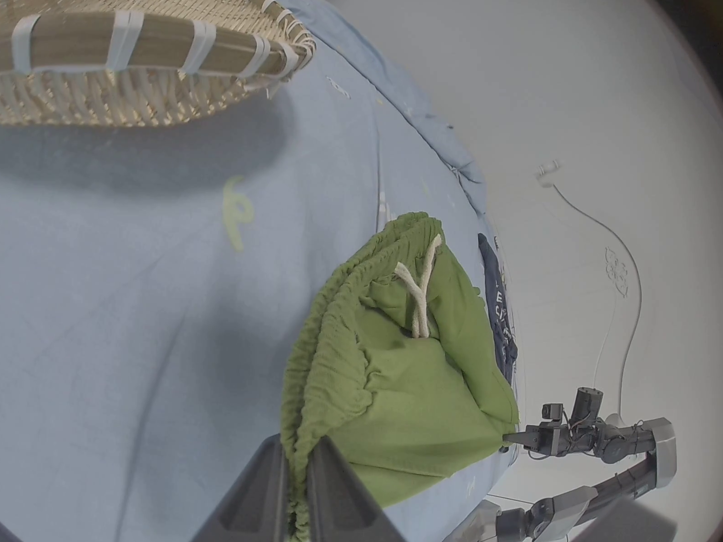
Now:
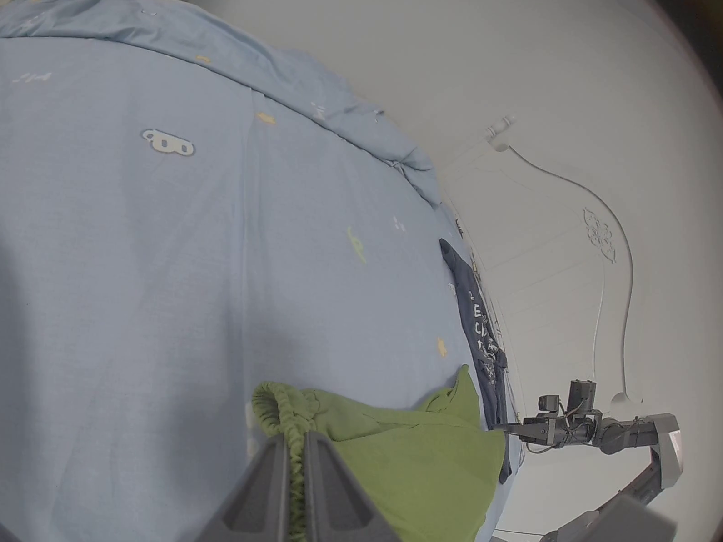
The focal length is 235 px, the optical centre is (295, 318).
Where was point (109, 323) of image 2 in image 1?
[328, 133]
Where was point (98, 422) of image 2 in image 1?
[323, 157]
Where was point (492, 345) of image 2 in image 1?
[507, 332]
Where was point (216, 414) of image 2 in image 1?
[367, 192]
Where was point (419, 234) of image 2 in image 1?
[463, 218]
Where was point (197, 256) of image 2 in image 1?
[359, 138]
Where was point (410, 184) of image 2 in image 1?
[463, 190]
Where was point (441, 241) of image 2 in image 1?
[480, 234]
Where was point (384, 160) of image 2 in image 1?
[446, 163]
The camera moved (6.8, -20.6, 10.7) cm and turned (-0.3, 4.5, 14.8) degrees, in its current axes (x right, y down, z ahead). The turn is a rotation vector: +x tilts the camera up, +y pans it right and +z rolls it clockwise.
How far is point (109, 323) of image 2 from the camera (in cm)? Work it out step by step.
Same point in image 1: (328, 133)
Lens distortion: too large to triangulate
Depth ~ 10.7 cm
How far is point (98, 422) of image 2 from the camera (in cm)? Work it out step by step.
Same point in image 1: (323, 157)
Lens distortion: too large to triangulate
Depth ~ 8.9 cm
